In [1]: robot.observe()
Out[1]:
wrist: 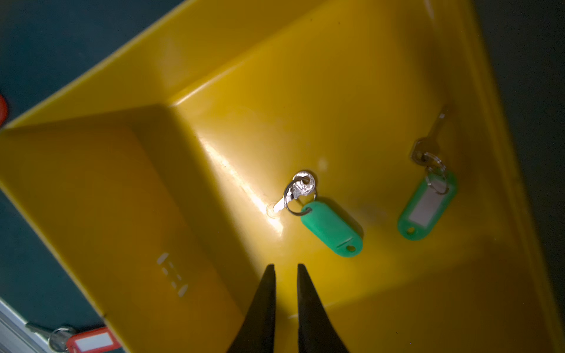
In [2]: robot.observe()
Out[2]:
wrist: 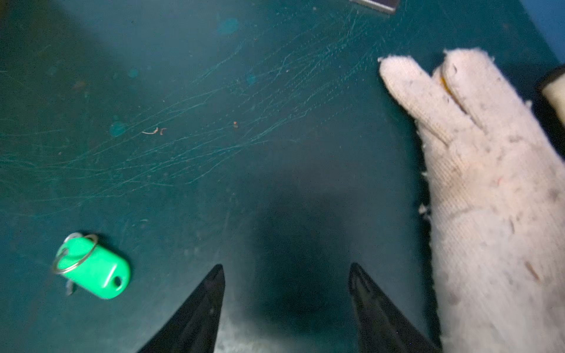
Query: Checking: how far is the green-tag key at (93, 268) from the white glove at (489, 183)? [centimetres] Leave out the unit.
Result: 24.8
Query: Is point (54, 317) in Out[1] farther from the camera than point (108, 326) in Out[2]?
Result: Yep.
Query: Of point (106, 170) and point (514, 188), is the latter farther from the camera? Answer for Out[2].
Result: Nope.
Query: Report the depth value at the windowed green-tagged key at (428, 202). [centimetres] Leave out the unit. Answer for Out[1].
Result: 12.5
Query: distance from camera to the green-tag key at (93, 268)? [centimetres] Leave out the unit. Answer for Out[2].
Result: 12.5
